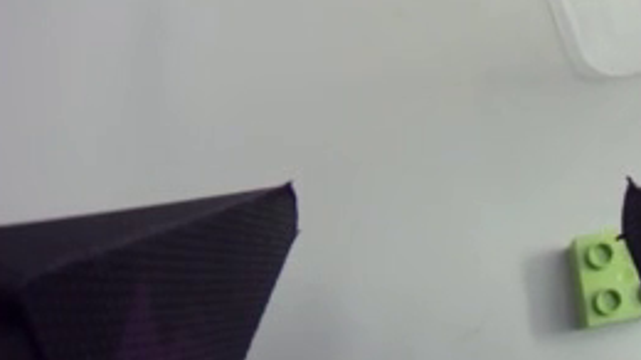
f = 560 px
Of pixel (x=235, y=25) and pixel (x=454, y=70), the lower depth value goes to pixel (x=454, y=70).
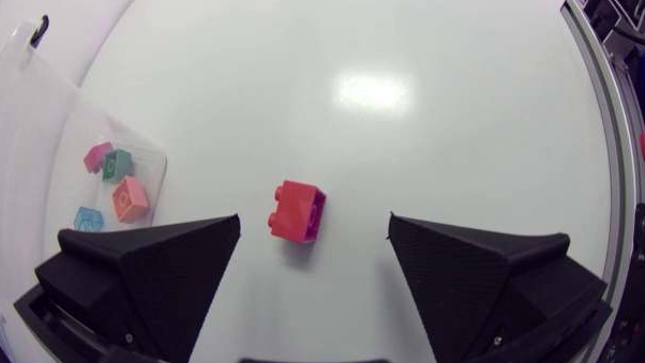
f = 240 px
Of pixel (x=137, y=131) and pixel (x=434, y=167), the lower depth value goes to pixel (x=434, y=167).
